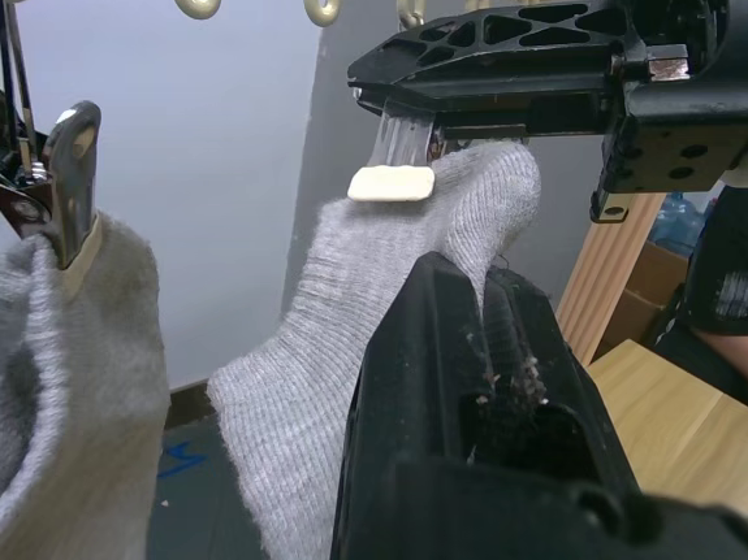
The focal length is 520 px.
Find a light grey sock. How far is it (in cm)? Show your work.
Pixel: (281, 398)
Opposite edges: (247, 504), (459, 152)
Apparent size = sqrt((459 - 247)**2 + (504 - 152)**2) = 411 px
Actual size ~ 8.0 cm
Depth = focal length * actual size / apparent size = 520 * 8.0 / 411 = 10.1 cm
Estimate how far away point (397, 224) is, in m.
0.118
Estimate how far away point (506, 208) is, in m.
0.102
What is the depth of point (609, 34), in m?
0.118
